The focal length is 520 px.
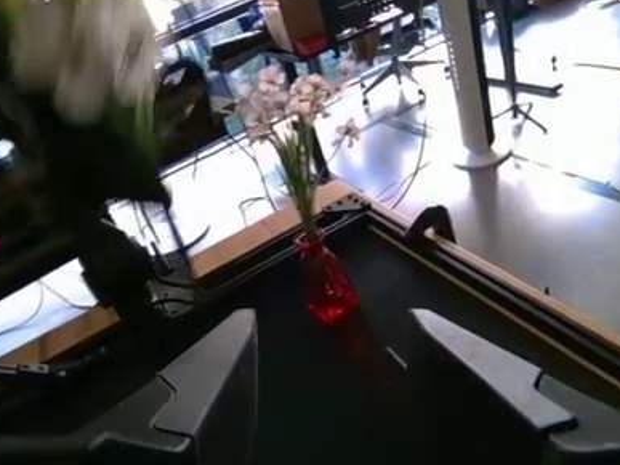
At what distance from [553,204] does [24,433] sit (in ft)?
6.920

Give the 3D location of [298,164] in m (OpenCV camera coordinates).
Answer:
(-0.011, -0.062, 0.477)

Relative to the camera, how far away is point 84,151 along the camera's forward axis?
1.070 ft

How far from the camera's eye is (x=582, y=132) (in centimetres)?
260.7

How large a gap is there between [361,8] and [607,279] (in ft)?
5.030

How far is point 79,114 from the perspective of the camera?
323mm

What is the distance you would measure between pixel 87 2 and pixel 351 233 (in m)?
0.560

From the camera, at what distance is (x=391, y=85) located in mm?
3912

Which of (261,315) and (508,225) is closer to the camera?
(261,315)

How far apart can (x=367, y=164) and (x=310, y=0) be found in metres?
1.011

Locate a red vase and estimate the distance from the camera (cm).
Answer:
(329, 281), 64.0 cm

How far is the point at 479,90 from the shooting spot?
2524mm

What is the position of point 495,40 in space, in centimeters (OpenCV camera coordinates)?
(122.3, -126.2, 348.5)

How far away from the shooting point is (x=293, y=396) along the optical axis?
1.855 ft

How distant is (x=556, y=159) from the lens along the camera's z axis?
246.9cm

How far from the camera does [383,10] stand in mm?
2438

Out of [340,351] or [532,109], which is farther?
[532,109]
